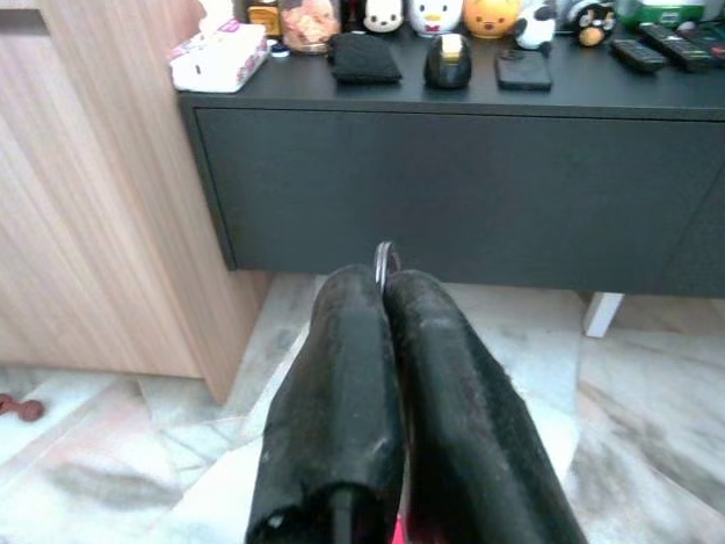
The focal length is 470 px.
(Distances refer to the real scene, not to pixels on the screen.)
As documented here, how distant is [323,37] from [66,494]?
91.4 centimetres

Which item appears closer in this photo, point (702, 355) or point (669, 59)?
point (669, 59)

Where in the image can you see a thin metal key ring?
[385,256]

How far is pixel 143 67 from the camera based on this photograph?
60.6 centimetres

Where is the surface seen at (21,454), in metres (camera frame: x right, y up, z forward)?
(-0.637, -0.340, 0.878)

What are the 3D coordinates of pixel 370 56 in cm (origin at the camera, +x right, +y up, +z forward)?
(1.2, 33.4, 71.5)

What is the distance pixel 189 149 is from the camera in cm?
73.7

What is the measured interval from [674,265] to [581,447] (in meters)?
0.37

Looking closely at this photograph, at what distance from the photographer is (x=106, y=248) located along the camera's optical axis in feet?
2.21

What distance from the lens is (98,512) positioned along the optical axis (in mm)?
801

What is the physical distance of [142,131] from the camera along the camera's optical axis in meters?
0.61

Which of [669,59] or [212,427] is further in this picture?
[212,427]

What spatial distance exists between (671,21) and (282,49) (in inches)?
28.16

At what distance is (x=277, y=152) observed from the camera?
0.73 metres

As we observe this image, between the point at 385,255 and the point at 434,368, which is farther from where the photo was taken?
the point at 385,255

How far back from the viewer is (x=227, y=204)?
803 millimetres

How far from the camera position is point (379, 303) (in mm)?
75

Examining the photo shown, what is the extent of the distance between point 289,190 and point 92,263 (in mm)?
318
